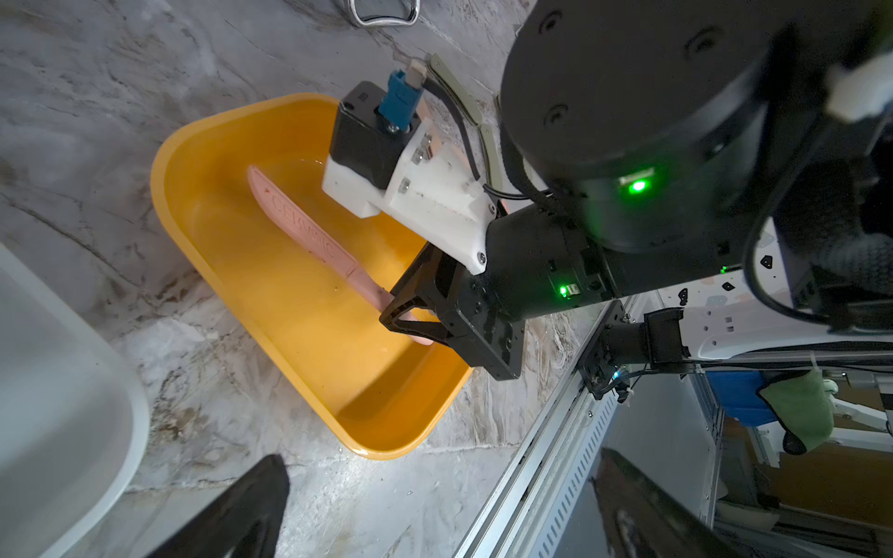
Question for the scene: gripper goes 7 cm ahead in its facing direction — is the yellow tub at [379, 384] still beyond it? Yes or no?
Yes.
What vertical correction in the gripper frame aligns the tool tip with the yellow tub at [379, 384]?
Down 11.1 cm.
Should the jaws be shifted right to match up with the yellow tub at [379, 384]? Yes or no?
No.
